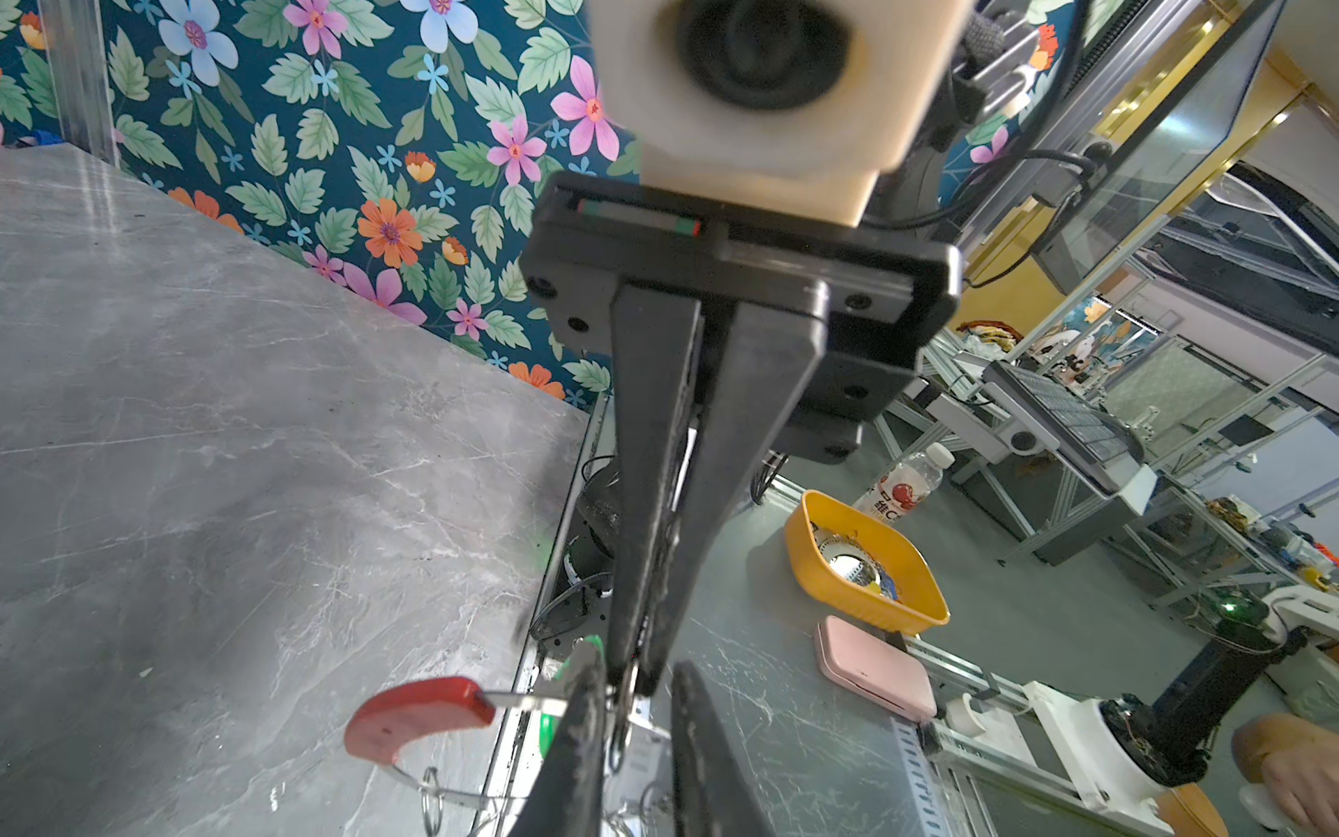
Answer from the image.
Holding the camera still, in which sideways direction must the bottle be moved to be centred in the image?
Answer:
Left.
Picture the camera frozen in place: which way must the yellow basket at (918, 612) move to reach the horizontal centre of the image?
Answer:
Left.
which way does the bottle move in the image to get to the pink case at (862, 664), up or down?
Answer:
Down.
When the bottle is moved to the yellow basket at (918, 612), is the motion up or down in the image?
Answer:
Down.
